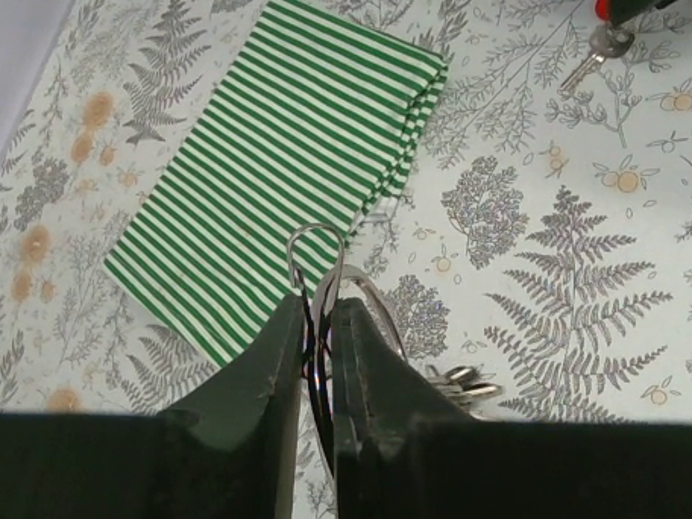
Query: how far away is the spot at [364, 252] from the camera in this shot
Result: Looks like 16.5 inches.
Query: distance camera the spot at [313, 442]
Result: About 15.9 inches.
Query: What's the camera's distance to the spot at [618, 93]?
Result: The spot at [618, 93] sits about 14.5 inches away.
